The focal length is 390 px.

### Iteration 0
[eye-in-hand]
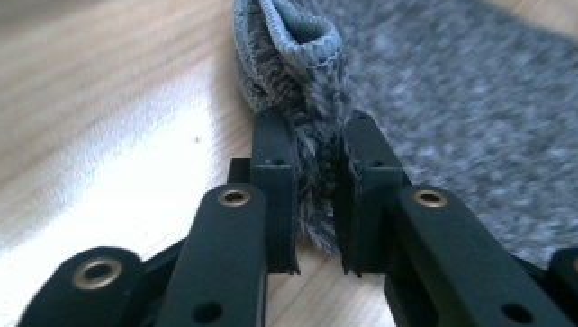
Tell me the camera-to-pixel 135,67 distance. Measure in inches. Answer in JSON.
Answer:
{"estimate_in": 4.7}
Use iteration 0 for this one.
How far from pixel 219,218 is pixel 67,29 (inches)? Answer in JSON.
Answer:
{"estimate_in": 3.5}
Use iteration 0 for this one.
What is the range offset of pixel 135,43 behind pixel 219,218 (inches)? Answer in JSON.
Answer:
{"estimate_in": 2.0}

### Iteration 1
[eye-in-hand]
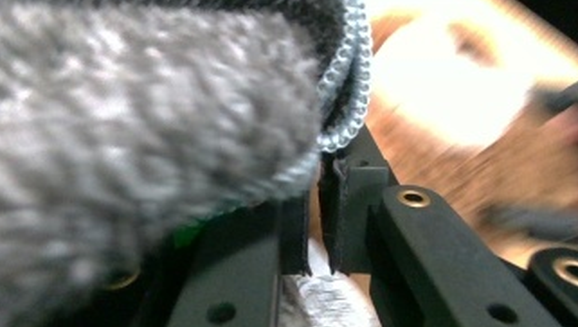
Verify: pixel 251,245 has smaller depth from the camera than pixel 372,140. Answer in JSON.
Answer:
{"estimate": true}
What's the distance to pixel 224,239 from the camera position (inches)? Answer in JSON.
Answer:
{"estimate_in": 2.6}
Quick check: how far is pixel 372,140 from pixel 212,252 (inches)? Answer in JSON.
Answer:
{"estimate_in": 2.0}
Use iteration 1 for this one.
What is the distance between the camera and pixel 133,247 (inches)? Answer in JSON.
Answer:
{"estimate_in": 2.4}
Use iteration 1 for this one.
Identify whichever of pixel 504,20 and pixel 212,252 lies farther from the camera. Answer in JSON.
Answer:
{"estimate": "pixel 504,20"}
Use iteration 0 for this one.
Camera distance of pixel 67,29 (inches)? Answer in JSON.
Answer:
{"estimate_in": 4.6}
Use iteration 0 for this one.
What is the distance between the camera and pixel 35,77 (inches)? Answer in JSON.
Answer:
{"estimate_in": 4.2}
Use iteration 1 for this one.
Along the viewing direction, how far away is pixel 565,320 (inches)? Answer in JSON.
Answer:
{"estimate_in": 2.2}
